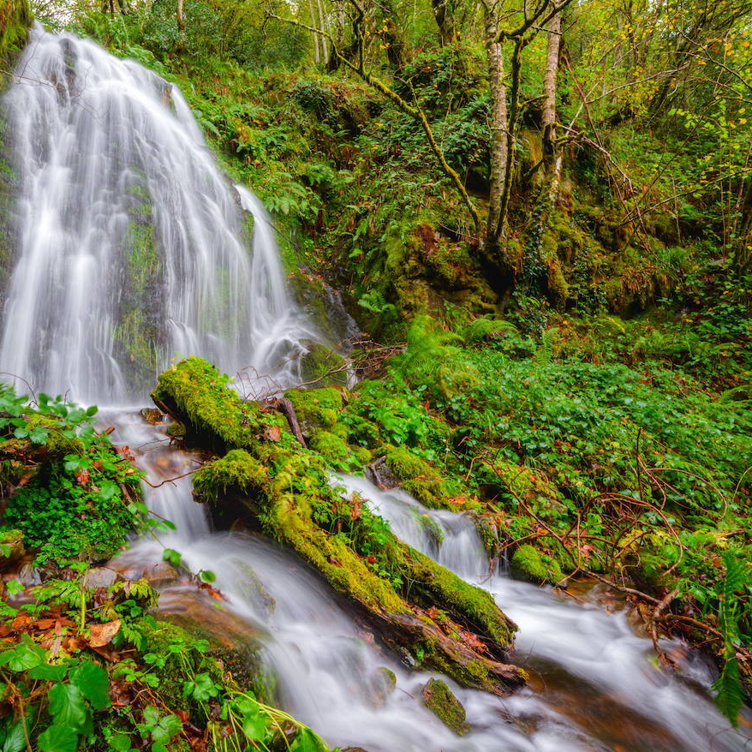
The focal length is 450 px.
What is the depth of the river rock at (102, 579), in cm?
240.2
